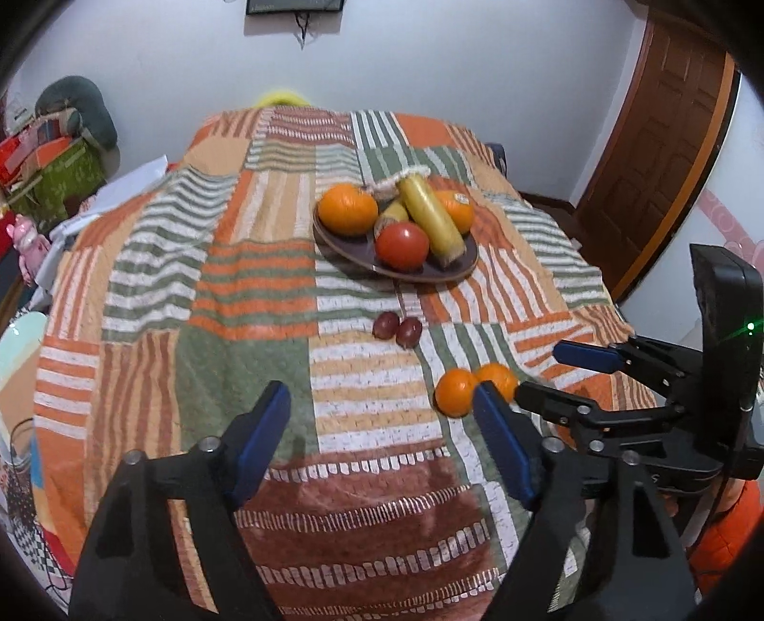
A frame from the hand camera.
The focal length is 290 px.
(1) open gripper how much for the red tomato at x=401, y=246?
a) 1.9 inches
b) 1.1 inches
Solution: a)
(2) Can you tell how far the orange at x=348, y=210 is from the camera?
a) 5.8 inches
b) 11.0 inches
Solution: b)
